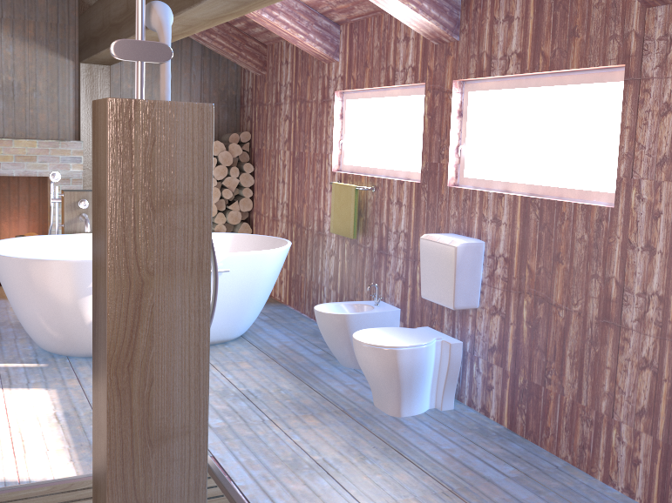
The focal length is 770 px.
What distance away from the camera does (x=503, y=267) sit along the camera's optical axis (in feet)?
12.6

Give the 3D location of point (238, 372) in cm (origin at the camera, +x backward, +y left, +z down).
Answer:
(-464, 58, 72)

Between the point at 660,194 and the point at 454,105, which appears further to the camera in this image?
the point at 454,105

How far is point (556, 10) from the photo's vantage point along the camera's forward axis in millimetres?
3428

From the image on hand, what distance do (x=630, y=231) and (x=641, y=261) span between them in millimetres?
129

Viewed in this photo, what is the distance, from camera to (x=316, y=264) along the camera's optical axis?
5974 mm

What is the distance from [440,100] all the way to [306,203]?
2045 millimetres

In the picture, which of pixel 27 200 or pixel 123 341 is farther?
pixel 27 200

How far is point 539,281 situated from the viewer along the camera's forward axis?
3603mm

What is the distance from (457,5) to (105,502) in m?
3.13

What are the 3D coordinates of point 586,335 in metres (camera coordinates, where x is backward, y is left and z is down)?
(-3.33, -1.08, 0.36)

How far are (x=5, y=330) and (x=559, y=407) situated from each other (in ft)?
12.5

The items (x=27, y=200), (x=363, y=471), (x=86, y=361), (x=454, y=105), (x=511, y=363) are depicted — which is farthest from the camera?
(x=27, y=200)

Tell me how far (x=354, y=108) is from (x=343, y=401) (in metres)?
2.39

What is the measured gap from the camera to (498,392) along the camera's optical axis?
3912mm

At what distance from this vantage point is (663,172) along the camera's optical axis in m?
2.92

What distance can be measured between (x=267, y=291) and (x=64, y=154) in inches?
103

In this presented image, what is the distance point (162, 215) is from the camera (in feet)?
6.25

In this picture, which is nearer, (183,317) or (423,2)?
(183,317)

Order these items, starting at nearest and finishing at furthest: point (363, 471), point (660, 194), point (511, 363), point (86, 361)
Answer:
point (660, 194) → point (363, 471) → point (511, 363) → point (86, 361)

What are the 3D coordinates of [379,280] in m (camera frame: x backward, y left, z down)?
(-5.05, -0.29, 0.19)

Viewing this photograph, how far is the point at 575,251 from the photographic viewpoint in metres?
3.37

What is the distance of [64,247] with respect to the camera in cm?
551
